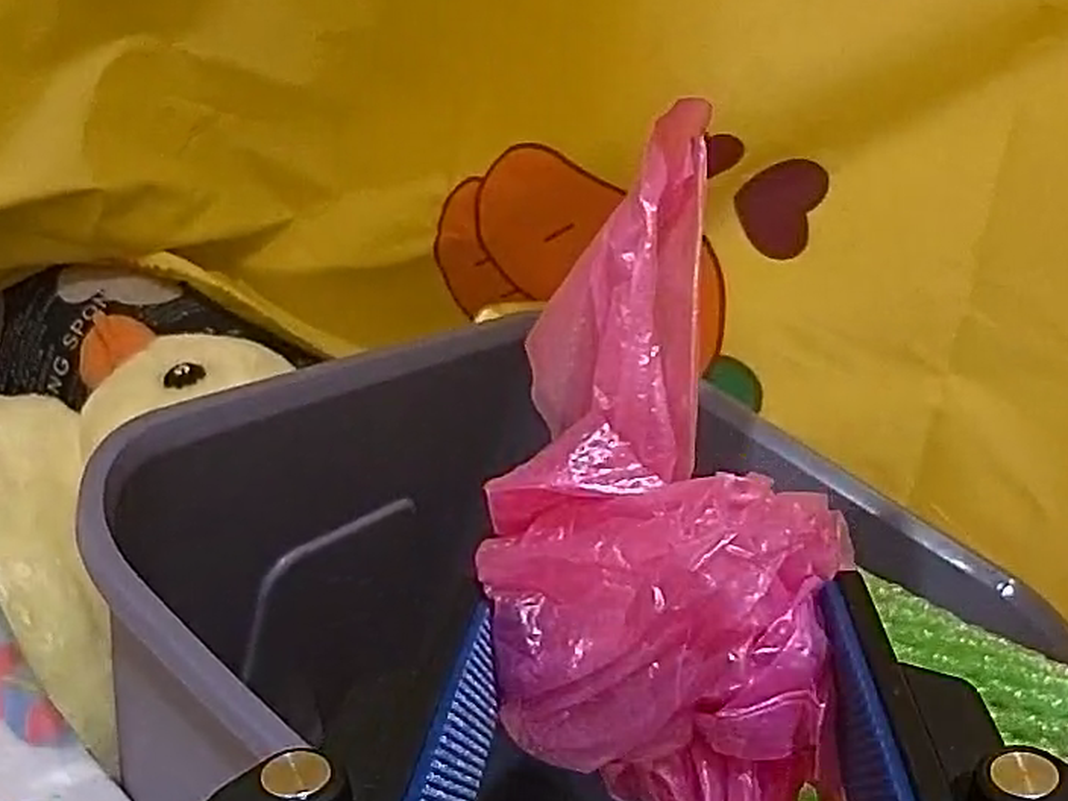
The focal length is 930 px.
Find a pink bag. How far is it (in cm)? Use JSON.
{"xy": [660, 631], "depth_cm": 10.0}
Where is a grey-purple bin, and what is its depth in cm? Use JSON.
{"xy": [273, 536], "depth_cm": 24.3}
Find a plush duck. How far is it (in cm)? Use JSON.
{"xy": [3, 454], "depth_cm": 30.7}
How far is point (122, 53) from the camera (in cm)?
39.4
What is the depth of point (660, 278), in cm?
12.6
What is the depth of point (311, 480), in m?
0.25
